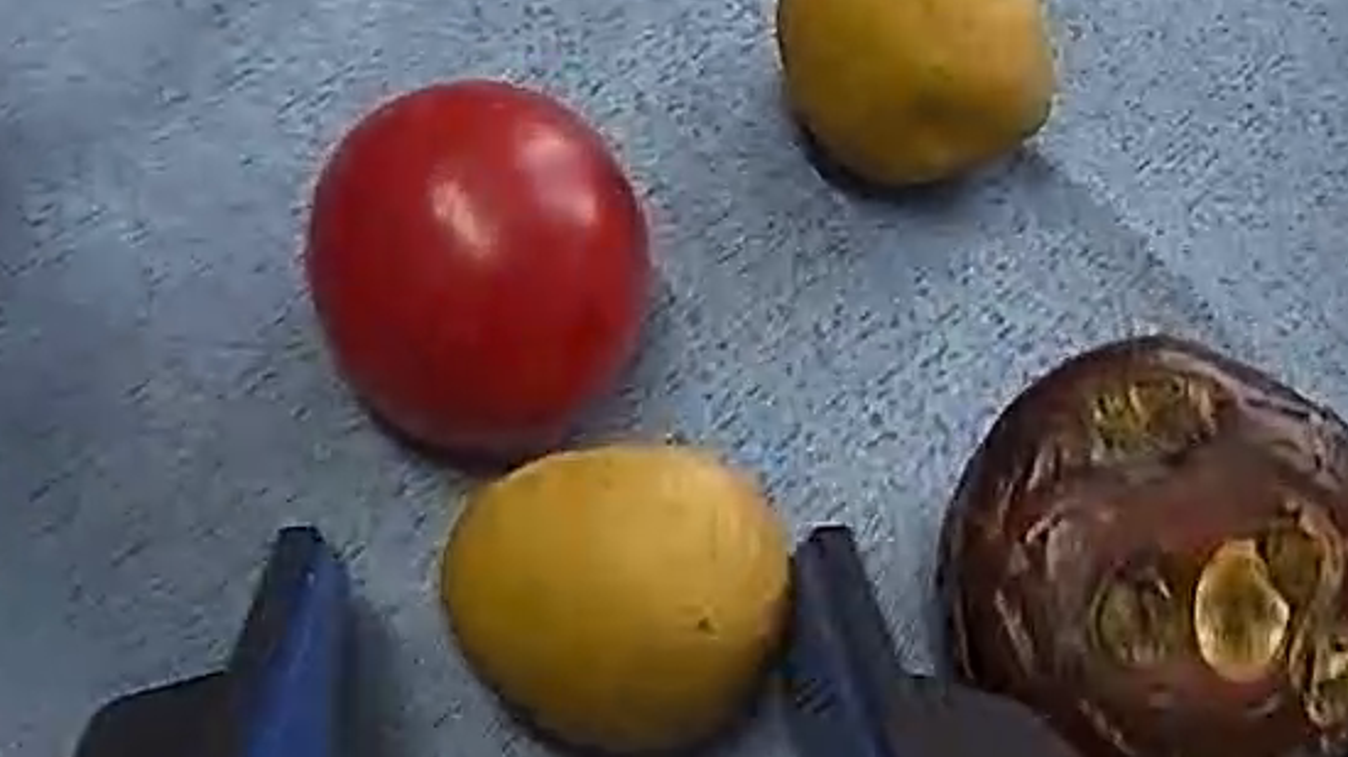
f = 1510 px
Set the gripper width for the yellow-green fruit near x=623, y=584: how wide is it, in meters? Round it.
0.03
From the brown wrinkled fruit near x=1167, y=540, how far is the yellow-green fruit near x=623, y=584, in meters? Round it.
0.04
